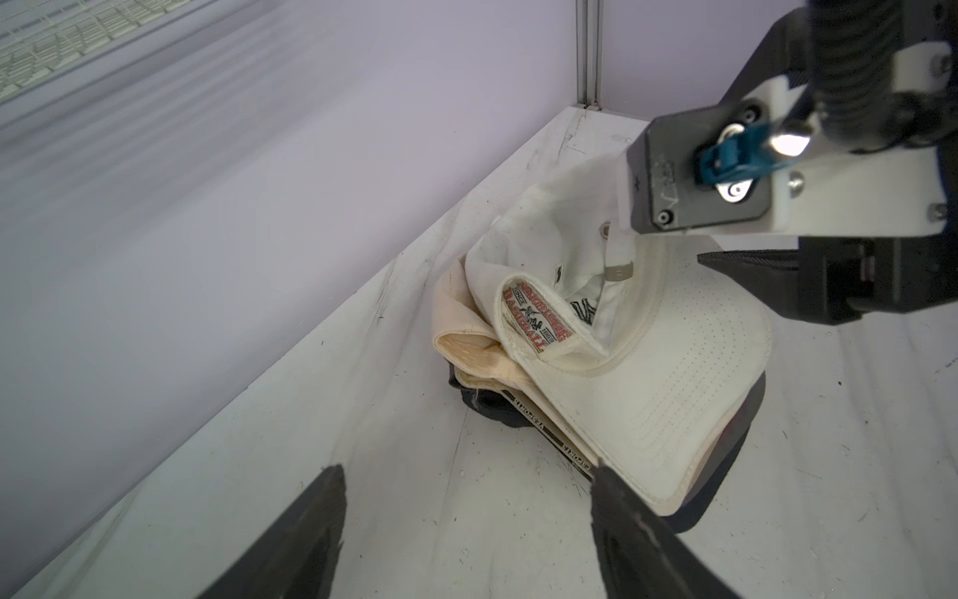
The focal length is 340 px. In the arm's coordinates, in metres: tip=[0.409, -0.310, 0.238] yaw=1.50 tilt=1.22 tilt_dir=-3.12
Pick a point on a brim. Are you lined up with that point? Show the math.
Brim: pixel (663, 384)
Where the gripper would land, going straight down: (546, 568)
Offset right in the picture: about 0.104 m
Offset up in the picture: about 0.091 m
Picture right, in the arm's axes = (cos(yaw), sin(yaw)) = (cos(1.50), sin(1.50)) = (0.071, 0.997)
Picture up, in the arm's axes = (-sin(yaw), cos(yaw)) = (-0.997, 0.071)
Move = offset right * picture right + offset up * picture up = 0.104 * (0.071, 0.997) + 0.091 * (-0.997, 0.071) = (-0.083, 0.110) m
Goal = tip + move = (0.409, -0.310) + (-0.083, 0.110) = (0.326, -0.200) m
Length of the move = sqrt((-0.083)^2 + 0.110^2) = 0.138 m
Lined up (within 0.02 m)? 0.138 >= 0.02, so no
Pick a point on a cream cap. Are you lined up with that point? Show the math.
Cream cap: pixel (466, 342)
Where the gripper would land, going straight down: (546, 568)
Offset right in the picture: about -0.018 m
Offset up in the picture: about 0.088 m
Picture right, in the arm's axes = (cos(yaw), sin(yaw)) = (cos(1.50), sin(1.50)) = (0.071, 0.997)
Picture up, in the arm's axes = (-sin(yaw), cos(yaw)) = (-0.997, 0.071)
Move = offset right * picture right + offset up * picture up = -0.018 * (0.071, 0.997) + 0.088 * (-0.997, 0.071) = (-0.089, -0.012) m
Goal = tip + move = (0.409, -0.310) + (-0.089, -0.012) = (0.320, -0.322) m
Length of the move = sqrt((-0.089)^2 + (-0.012)^2) = 0.090 m
Lined up (within 0.02 m)? 0.090 >= 0.02, so no
